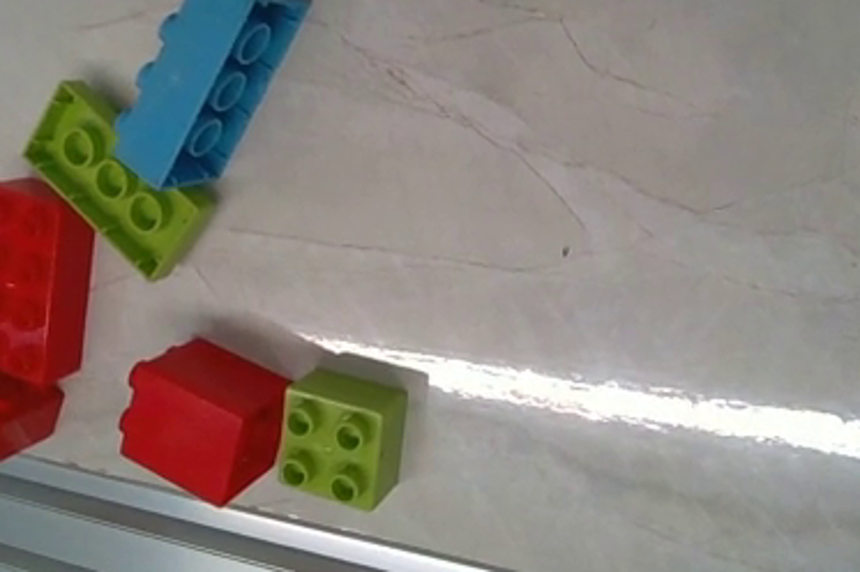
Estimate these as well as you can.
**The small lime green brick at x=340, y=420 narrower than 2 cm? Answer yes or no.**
no

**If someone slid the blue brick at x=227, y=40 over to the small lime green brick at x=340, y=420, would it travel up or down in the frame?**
down

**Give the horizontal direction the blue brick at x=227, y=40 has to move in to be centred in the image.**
right

